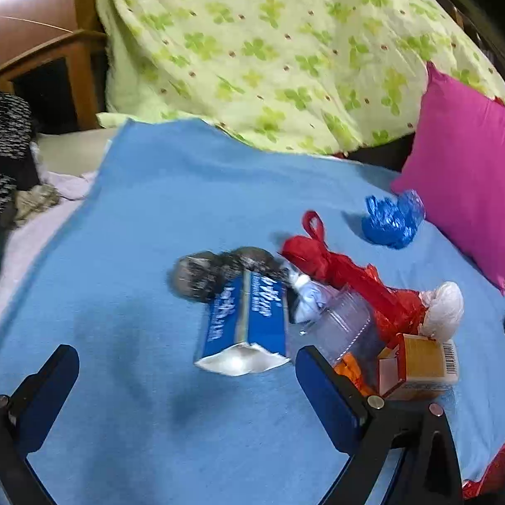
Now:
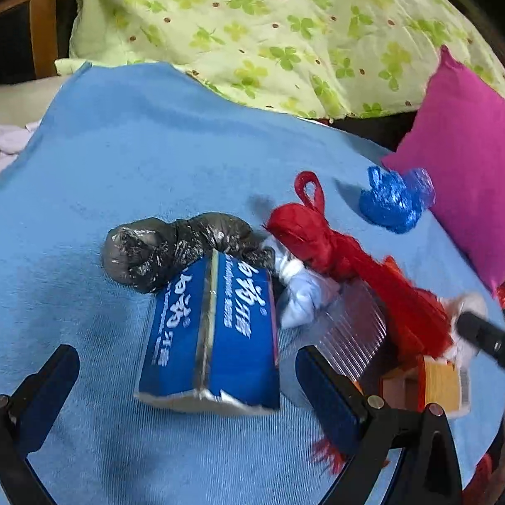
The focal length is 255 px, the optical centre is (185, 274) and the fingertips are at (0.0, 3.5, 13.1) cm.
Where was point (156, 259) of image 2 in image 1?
[210, 277]
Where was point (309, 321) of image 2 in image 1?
[315, 316]
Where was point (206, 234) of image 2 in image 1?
[241, 261]
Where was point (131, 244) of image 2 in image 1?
[194, 267]
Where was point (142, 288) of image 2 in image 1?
[201, 297]
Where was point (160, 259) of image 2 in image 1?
[213, 277]
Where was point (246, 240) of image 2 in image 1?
[269, 264]
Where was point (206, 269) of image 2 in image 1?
[241, 282]
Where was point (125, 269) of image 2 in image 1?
[190, 285]
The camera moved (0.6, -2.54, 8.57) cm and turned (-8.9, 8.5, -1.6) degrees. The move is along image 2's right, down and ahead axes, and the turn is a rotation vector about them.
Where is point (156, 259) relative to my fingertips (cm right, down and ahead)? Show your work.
Match in image 1: (210, 277)
Lens distortion: small
Corrected for the turn = (210, 277) rotated by (8.9, -8.5, 1.6) degrees = (173, 237)
Disparity in y = 237 − 259 = -22 px
Pixels from centre = 237 − 274 = -37 px
Depth = (focal length × move down − pixels from centre × move ahead) / disparity = (255 × (-2.54) − (-37) × 8.57) / (-22) = (-647.7 − (-317.09)) / (-22) = -330.61 / (-22) = 15.0 cm
Right of the camera = (x − centre x) × depth / focal length = (156 − 185) × 15.0 / 255 = -1.7 cm
Down from the camera = (y − centre y) × depth / focal length = (259 − 274) × 15.0 / 255 = -0.9 cm
From the fingertips = (right, down, depth) − fingertips = (-1.7, -0.9, 15.0) − (0.0, 3.5, 13.1) = (-1.7, -4.4, 1.9) cm
Would the fingertips close on that exact spot? no
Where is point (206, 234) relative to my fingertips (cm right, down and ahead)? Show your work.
Match in image 1: (241, 261)
Lens distortion: small
Corrected for the turn = (241, 261) rotated by (8.9, -8.5, 1.6) degrees = (204, 222)
Disparity in y = 222 − 234 = -12 px
Pixels from centre = 222 − 274 = -52 px
Depth = (focal length × move down − pixels from centre × move ahead) / disparity = (255 × (-2.54) − (-52) × 8.57) / (-12) = (-647.7 − (-445.64)) / (-12) = -202.06 / (-12) = 16.8 cm
Right of the camera = (x − centre x) × depth / focal length = (206 − 185) × 16.8 / 255 = 1.4 cm
Down from the camera = (y − centre y) × depth / focal length = (234 − 274) × 16.8 / 255 = -2.6 cm
From the fingertips = (right, down, depth) − fingertips = (1.4, -2.6, 16.8) − (0.0, 3.5, 13.1) = (1.4, -6.1, 3.7) cm
Would the fingertips close on that exact spot? no
